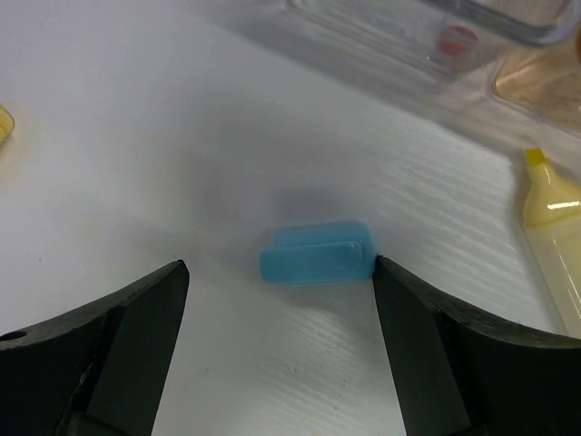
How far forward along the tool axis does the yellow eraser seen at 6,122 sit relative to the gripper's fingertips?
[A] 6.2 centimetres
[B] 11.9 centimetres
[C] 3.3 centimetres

[A] 6.2 centimetres

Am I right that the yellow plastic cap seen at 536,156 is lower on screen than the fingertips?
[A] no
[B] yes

[A] no

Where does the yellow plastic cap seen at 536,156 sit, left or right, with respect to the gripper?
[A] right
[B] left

[A] right

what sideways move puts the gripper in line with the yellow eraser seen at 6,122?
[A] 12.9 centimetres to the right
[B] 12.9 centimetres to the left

[B] 12.9 centimetres to the left

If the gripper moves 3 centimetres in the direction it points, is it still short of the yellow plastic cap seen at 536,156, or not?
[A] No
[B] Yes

[A] No

